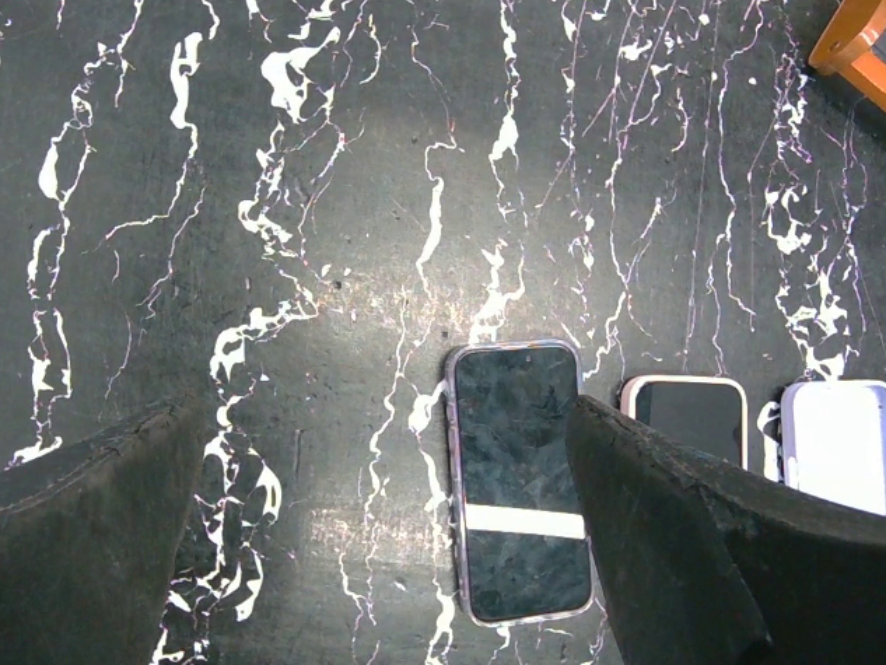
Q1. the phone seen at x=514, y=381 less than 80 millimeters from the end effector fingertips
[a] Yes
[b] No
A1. b

